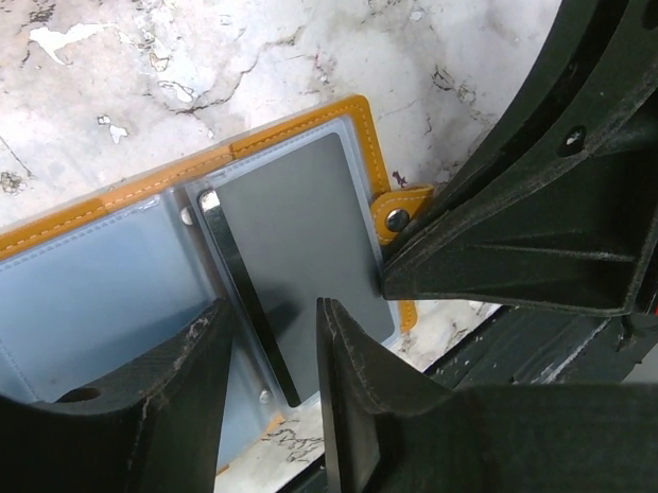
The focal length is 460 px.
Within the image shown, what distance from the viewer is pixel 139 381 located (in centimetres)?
7.7

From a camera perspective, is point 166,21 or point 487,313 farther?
point 487,313

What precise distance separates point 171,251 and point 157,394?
7.5 centimetres

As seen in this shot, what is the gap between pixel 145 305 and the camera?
0.14m

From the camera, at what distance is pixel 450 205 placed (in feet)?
0.55

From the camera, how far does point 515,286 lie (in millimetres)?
166

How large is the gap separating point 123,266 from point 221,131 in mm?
52

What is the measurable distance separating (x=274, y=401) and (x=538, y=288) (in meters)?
0.10

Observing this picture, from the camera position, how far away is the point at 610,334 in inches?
12.85

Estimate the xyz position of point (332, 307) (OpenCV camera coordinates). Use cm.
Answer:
(0.1, 1.7, 13.0)

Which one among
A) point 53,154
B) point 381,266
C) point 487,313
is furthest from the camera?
point 487,313

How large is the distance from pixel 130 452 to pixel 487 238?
0.430 feet

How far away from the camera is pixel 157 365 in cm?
8.6

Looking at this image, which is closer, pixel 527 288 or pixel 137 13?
pixel 137 13

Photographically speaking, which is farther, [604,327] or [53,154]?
[604,327]

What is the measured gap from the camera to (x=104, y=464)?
49mm

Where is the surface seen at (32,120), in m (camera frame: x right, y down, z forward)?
(-0.078, -0.033, 0.115)

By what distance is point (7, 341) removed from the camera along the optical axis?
0.378 feet

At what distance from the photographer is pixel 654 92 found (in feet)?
0.40

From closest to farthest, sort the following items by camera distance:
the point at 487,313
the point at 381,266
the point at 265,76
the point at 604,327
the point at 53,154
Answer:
the point at 53,154, the point at 265,76, the point at 381,266, the point at 487,313, the point at 604,327

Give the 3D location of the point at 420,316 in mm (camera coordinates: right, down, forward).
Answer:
(42, 32, 215)

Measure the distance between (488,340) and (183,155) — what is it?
187mm

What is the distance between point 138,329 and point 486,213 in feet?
0.37
